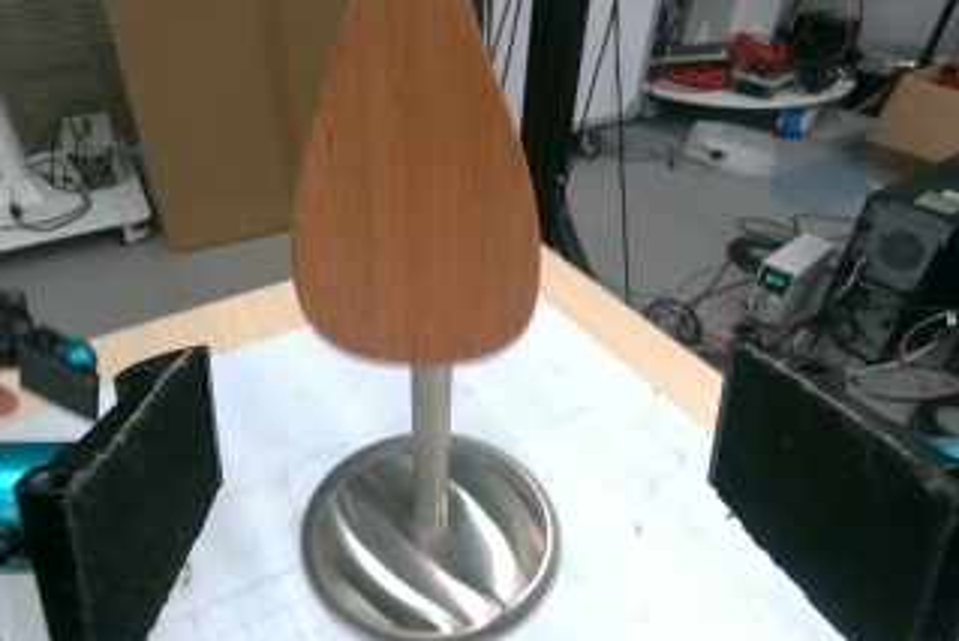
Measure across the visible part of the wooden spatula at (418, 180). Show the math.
True size: about 6.2 cm
Edge pixels: (302, 180), (527, 180)
Apparent size = 527 - 302 = 225 px
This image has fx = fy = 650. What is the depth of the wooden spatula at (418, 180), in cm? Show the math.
Depth = focal length * true size / apparent size = 650 * 6.2 / 225 = 17.9 cm
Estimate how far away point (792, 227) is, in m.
1.899
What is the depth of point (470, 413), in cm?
44.9
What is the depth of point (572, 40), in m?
1.216
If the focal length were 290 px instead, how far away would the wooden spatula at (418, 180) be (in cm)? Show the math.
Depth = focal length * true size / apparent size = 290 * 6.2 / 225 = 8.0 cm
